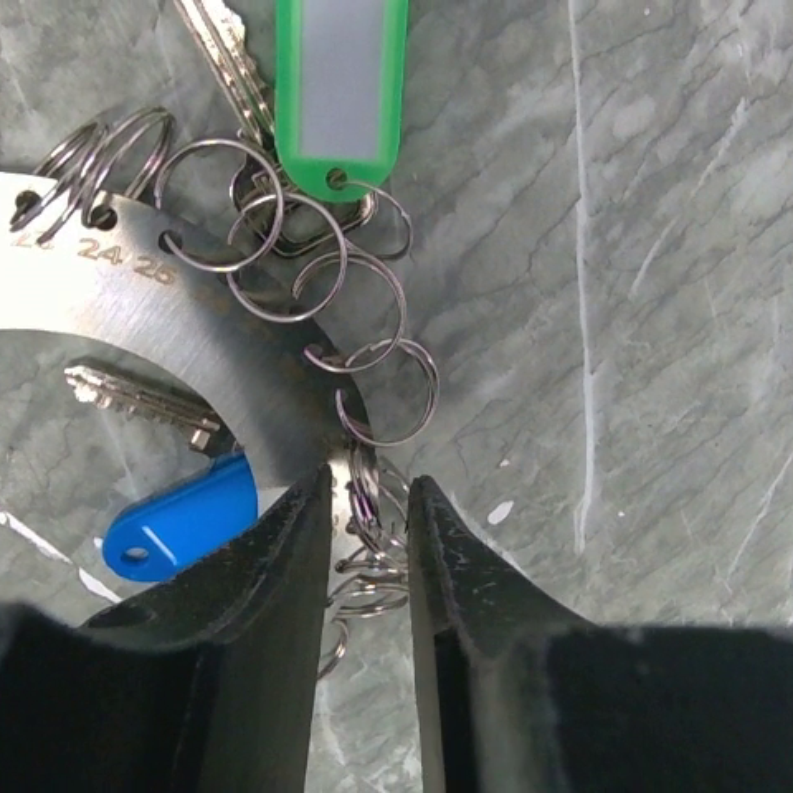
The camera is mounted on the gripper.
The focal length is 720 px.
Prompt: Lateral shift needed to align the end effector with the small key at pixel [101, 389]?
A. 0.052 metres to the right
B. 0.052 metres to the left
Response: B.

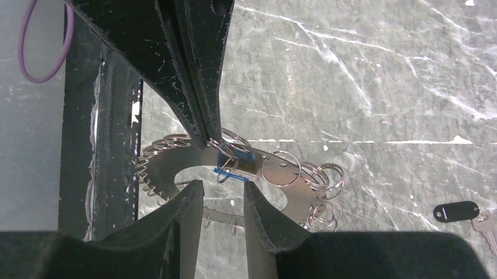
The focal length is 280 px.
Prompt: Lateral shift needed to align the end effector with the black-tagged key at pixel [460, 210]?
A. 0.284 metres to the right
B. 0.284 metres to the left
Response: A.

